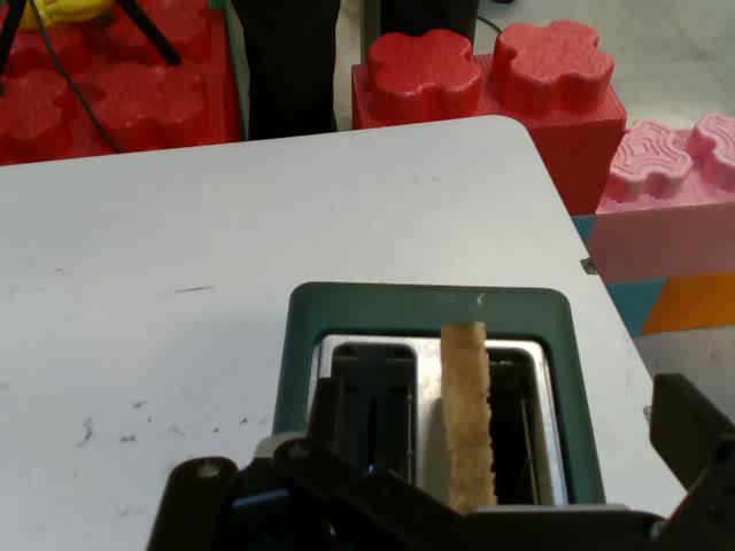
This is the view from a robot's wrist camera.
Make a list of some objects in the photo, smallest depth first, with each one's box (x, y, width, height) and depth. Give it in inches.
red toy block: [0, 0, 240, 164]; 30.1 in
red toy block: [353, 21, 274, 194]; 30.7 in
pink toy block: [588, 115, 147, 167]; 36.6 in
yellow object: [641, 272, 94, 62]; 44.1 in

